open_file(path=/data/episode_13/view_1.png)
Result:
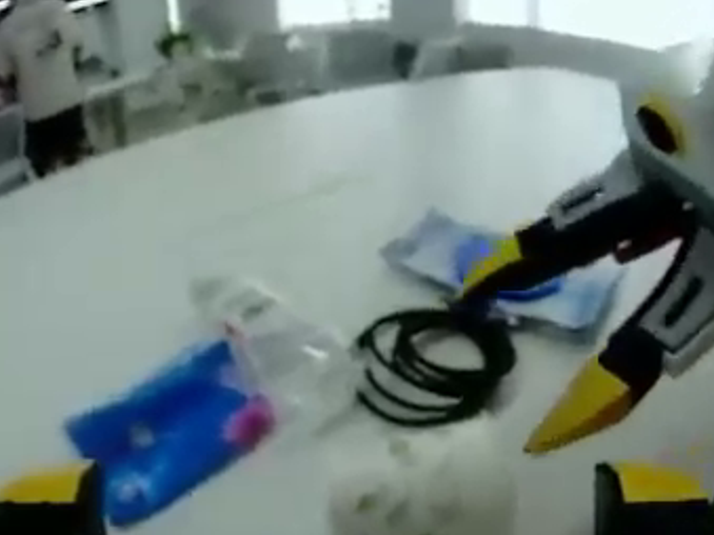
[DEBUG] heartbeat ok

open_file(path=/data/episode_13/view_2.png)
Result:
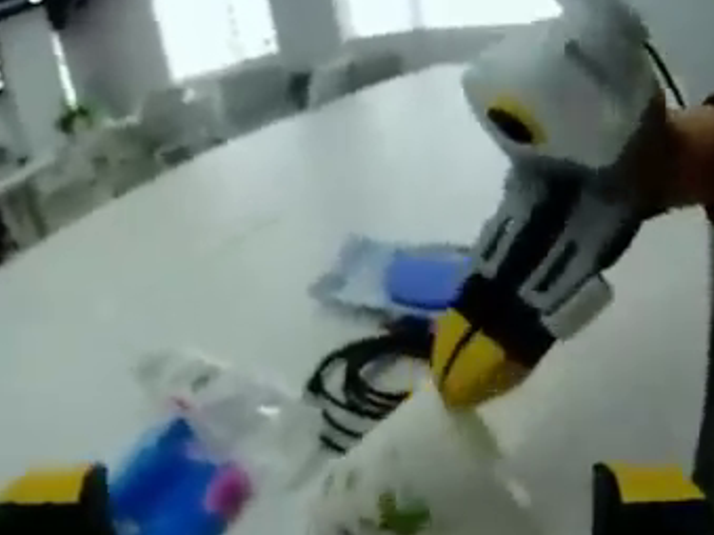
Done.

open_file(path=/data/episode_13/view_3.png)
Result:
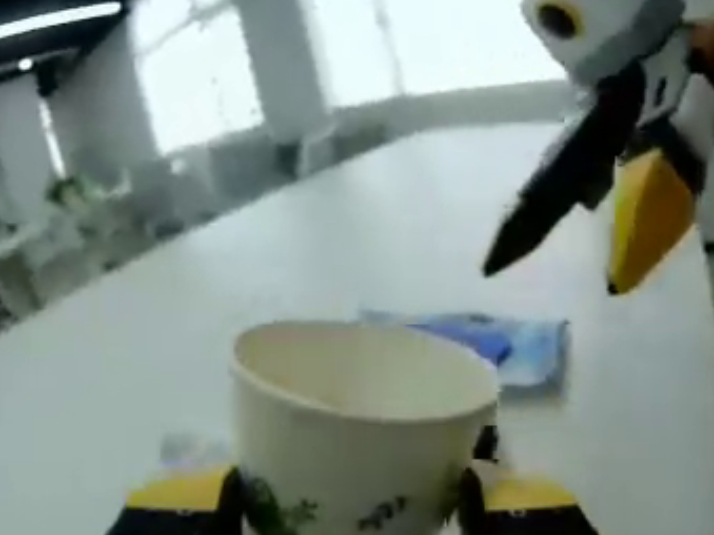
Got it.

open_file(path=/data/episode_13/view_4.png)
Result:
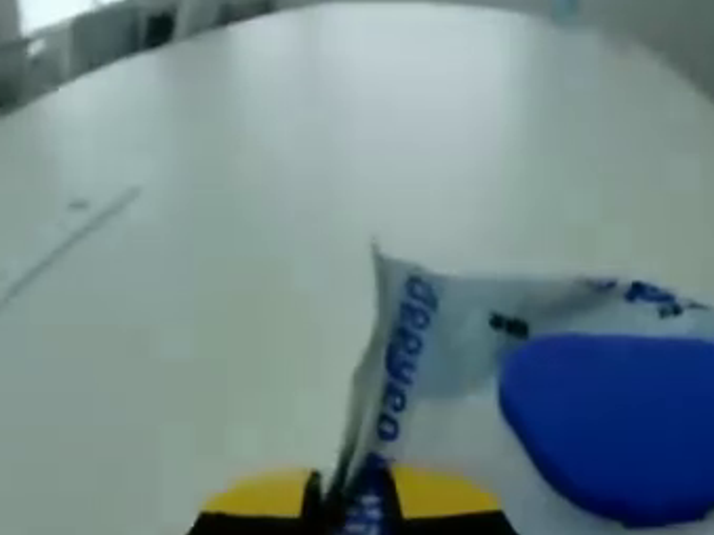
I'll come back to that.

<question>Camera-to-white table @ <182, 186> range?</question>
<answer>27.6 cm</answer>
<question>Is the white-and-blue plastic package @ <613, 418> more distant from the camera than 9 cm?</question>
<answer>yes</answer>
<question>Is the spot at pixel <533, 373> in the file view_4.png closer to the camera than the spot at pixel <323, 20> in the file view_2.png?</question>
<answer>yes</answer>
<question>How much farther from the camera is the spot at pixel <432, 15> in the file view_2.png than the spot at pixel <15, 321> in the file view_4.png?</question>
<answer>216.6 cm</answer>
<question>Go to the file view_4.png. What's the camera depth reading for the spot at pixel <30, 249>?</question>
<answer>22.9 cm</answer>
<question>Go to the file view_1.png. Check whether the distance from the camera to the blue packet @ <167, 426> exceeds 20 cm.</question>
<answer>yes</answer>
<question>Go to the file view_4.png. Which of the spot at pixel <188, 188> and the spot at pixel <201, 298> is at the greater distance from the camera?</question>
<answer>the spot at pixel <188, 188></answer>
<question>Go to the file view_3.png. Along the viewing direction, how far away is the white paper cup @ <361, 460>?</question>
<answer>7.8 cm</answer>
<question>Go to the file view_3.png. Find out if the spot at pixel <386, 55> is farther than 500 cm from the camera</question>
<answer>no</answer>
